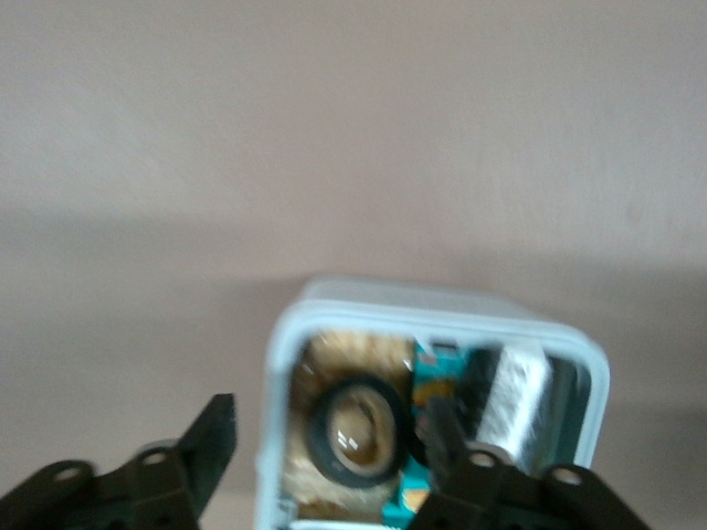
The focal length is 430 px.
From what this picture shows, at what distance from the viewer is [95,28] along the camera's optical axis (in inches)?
10.78

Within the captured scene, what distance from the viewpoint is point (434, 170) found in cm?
28.9

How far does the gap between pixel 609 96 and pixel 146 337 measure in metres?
0.358

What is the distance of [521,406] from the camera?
0.189 metres

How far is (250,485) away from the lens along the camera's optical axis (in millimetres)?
320

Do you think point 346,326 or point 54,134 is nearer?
point 346,326

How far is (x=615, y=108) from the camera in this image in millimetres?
284

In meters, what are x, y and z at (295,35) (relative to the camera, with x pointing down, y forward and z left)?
(-0.152, 0.276, 0.040)

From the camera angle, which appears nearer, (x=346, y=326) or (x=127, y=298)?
(x=346, y=326)

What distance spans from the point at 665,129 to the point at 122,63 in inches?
14.32

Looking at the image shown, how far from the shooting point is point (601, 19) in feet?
0.908

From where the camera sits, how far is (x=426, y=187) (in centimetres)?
29.1

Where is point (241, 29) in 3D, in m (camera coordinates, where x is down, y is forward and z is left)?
(-0.156, 0.275, 0.075)

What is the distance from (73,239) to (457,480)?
29.9cm

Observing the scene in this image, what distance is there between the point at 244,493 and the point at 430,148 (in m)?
0.286

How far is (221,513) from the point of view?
0.323 meters

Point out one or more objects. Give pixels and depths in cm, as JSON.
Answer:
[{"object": "dark tape roll", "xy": [357, 428], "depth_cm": 19.5}, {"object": "bin", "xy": [285, 363], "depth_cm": 18.0}]

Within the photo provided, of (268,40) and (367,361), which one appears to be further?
(268,40)
